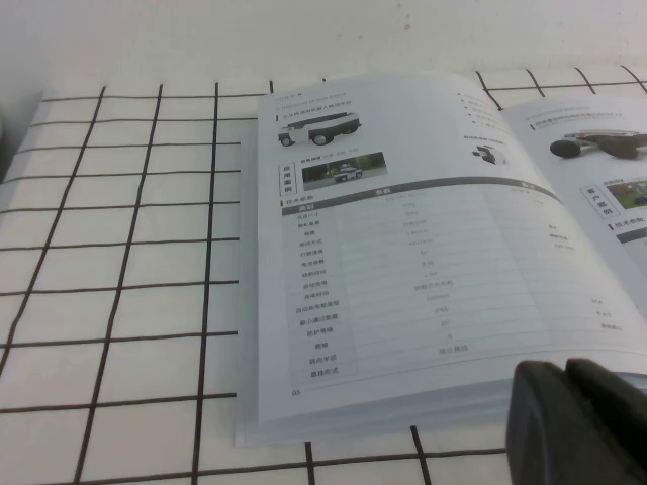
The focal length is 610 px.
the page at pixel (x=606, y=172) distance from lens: 16.8 in
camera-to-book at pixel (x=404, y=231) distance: 13.9 in
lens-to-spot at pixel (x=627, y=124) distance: 18.8 in
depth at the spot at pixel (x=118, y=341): 12.8 in
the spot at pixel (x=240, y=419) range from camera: 11.3 in
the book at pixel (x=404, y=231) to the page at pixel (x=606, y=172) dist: 6.8 in
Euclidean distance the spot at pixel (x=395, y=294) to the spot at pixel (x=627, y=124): 11.0 in
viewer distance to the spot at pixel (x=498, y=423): 11.4 in
